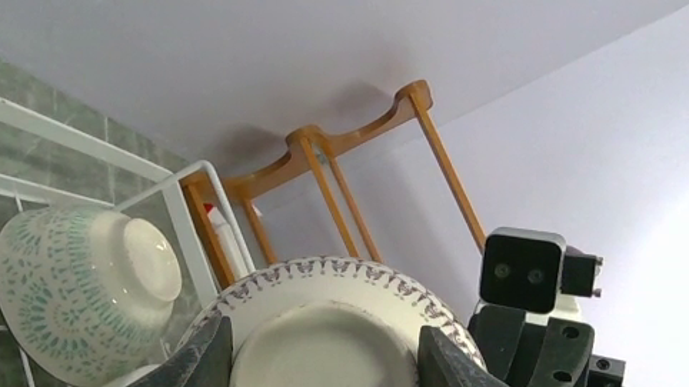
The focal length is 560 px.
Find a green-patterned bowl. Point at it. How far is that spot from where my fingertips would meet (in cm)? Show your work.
Where the fingertips would meet: at (340, 331), depth ≈ 14.9 cm
Green-patterned bowl: at (80, 293), depth ≈ 29.1 cm
Ahead = object depth − fingertip depth = 29.1 − 14.9 = 14.2 cm
Right of the fingertips ≈ -13.5 cm
Down from the fingertips ≈ -0.2 cm
Total distance = √(ahead² + right² + down²) = √(14.2² + (-13.5)² + (-0.2)²) = 19.6 cm
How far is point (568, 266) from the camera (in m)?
0.30
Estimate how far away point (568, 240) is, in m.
0.77
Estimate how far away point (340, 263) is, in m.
0.17
